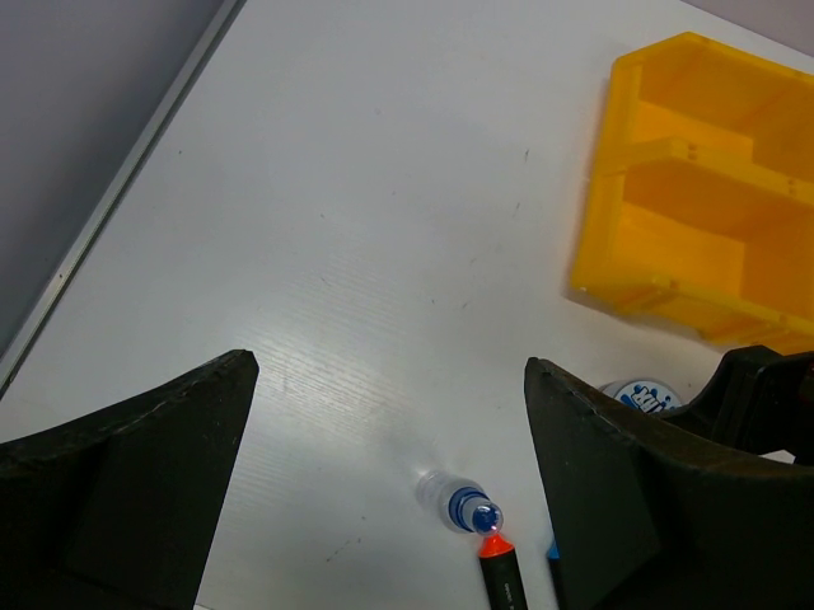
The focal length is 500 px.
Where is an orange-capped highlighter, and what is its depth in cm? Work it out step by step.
Location: (499, 558)
Edge pixels: (483, 578), (518, 570)
Span in the image = sqrt((518 - 483)**2 + (578 - 570)**2) = 36 px
Physical span ~ 2.5 cm
Distance from the camera = focal length * physical span / span in the image = 500 * 2.5 / 36 = 34.7 cm
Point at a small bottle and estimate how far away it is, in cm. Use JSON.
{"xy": [455, 498], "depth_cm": 27.6}
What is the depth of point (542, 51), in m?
0.495
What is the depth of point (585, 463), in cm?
9.9
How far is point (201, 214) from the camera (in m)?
0.404
